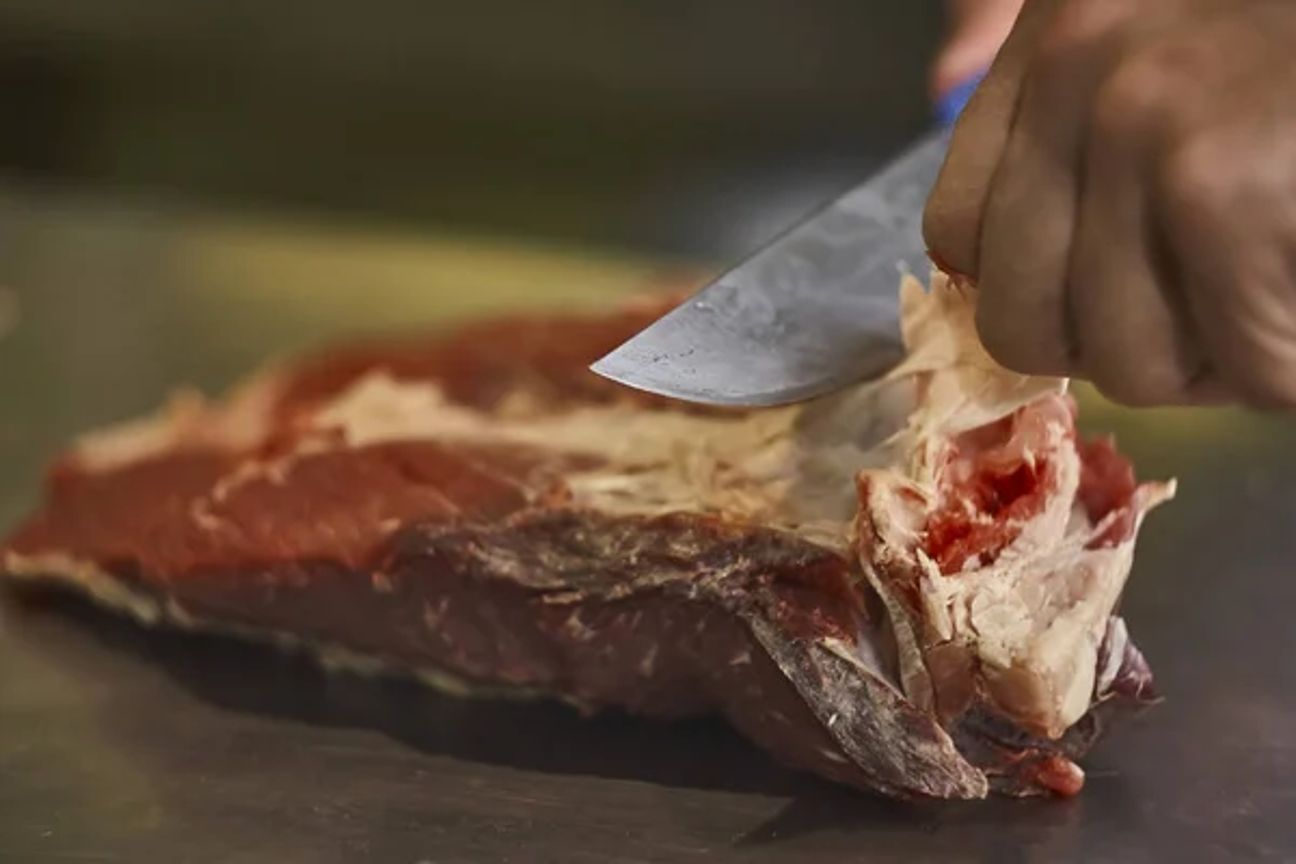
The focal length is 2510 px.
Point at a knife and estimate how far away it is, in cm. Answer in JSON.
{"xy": [802, 297], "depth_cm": 68.9}
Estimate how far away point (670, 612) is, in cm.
65.4
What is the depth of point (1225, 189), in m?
0.506
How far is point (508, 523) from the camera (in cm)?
68.3
